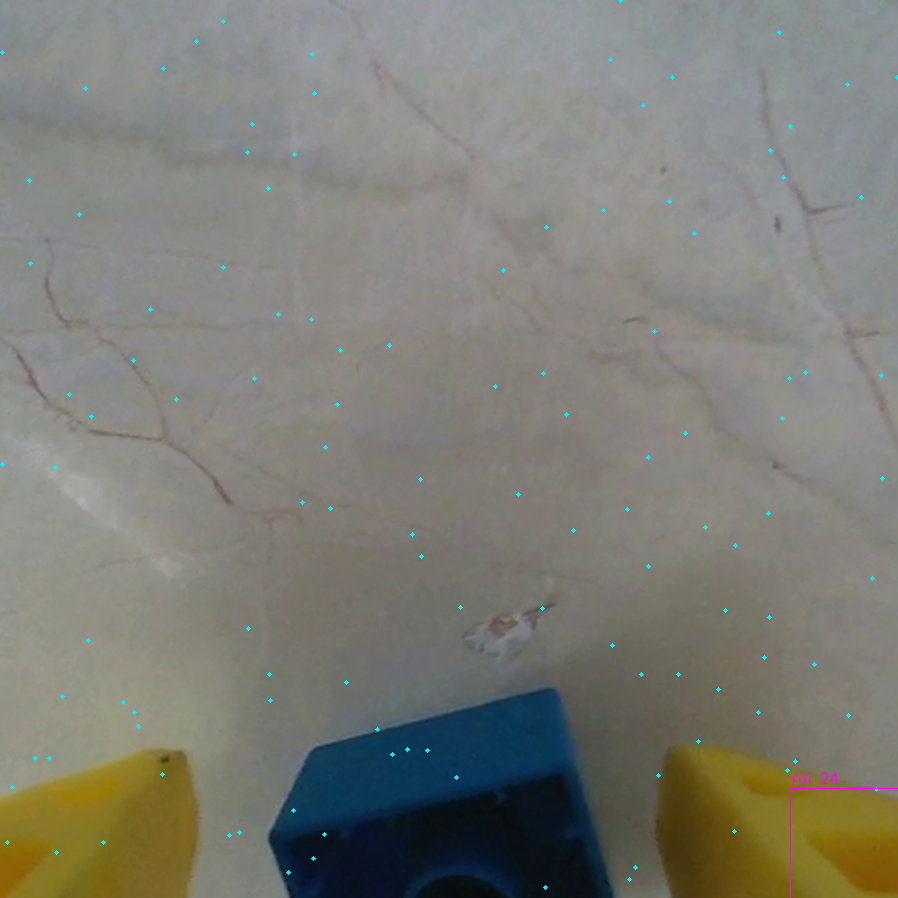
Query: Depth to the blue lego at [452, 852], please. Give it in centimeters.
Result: Around 8.2 cm.
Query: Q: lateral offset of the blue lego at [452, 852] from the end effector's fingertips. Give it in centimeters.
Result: 0.3 cm right.
